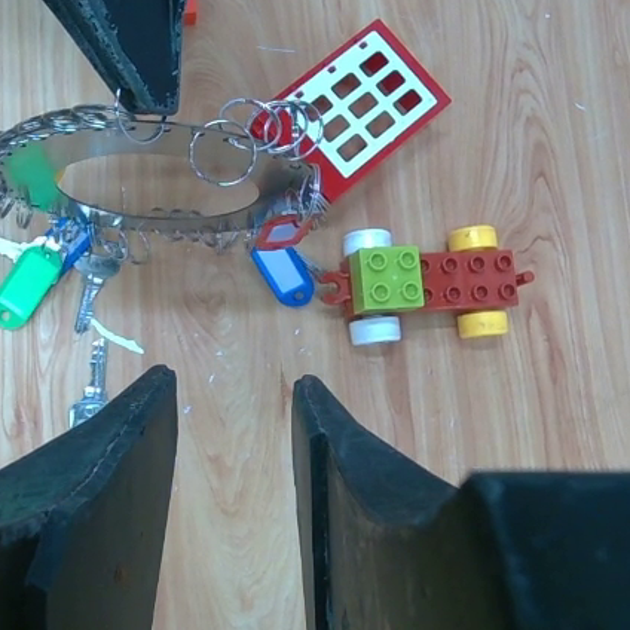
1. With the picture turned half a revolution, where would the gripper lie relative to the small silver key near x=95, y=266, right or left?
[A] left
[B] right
[A]
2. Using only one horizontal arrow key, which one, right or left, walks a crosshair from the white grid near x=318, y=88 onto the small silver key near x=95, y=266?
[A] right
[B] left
[B]
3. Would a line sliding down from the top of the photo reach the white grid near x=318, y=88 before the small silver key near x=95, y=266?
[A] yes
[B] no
[A]
